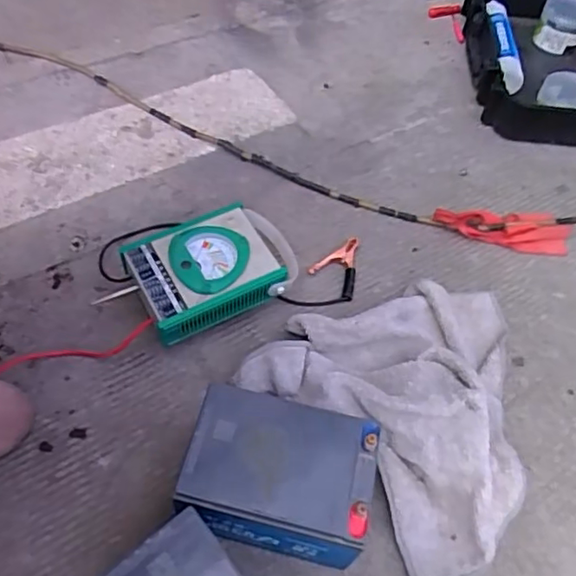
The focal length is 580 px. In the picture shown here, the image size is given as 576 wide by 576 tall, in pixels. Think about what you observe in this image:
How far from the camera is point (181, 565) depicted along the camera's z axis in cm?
41.1

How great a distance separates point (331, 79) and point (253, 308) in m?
0.449

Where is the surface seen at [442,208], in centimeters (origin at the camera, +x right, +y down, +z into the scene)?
(19.9, -10.3, 74.9)

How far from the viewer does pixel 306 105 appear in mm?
846

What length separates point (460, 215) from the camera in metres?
0.728

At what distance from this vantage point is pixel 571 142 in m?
0.854

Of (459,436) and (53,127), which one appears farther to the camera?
(53,127)

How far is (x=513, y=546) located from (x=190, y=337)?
0.362 metres

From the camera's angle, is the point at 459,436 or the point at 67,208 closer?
the point at 459,436

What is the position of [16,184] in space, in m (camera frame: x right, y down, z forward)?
(-0.338, -0.128, 0.714)

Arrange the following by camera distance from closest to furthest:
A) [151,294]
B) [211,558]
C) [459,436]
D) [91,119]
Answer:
[211,558] < [459,436] < [151,294] < [91,119]

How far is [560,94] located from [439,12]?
309mm

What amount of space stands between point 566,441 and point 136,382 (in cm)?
44.1

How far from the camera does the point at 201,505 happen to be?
0.442 m

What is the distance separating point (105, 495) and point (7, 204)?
378 millimetres

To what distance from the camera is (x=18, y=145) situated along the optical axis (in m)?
0.747

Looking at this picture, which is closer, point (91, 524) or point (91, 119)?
point (91, 524)

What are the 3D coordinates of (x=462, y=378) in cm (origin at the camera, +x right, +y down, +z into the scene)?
(15.8, 8.2, 52.7)

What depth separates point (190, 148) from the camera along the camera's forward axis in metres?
0.772

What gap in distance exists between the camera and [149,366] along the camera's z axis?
0.598 metres

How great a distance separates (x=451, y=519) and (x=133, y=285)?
38.5 centimetres

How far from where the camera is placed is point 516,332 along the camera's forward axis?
0.666 meters

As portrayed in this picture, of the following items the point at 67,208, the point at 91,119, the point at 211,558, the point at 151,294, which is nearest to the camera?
the point at 211,558
